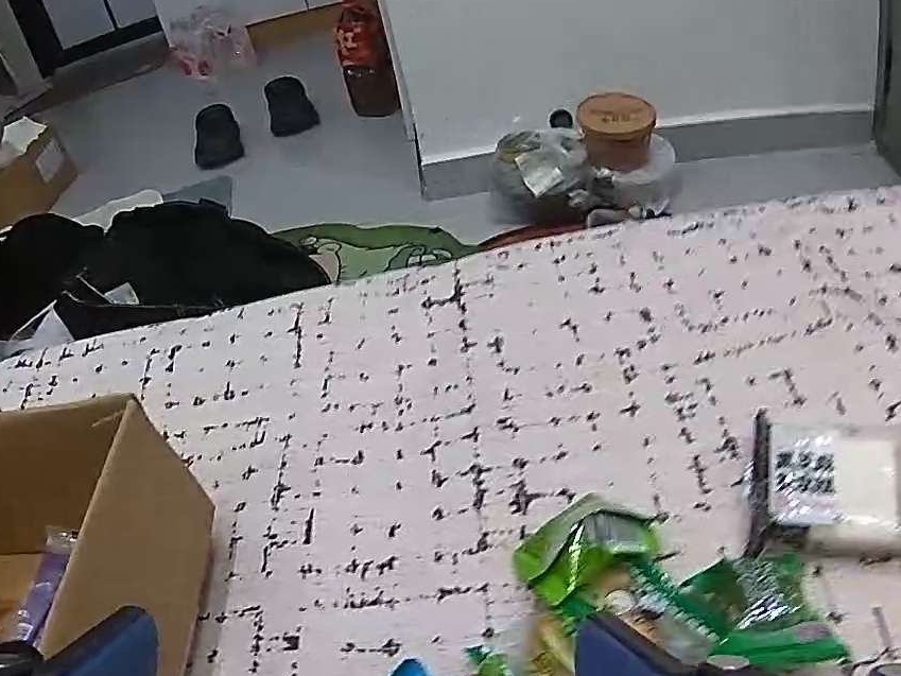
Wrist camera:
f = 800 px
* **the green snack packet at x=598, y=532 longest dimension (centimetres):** 5.8
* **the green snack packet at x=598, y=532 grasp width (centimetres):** 2.9
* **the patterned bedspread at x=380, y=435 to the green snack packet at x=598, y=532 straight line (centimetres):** 14.4
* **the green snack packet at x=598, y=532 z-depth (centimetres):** 30.1
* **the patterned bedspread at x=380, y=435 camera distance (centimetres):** 41.2
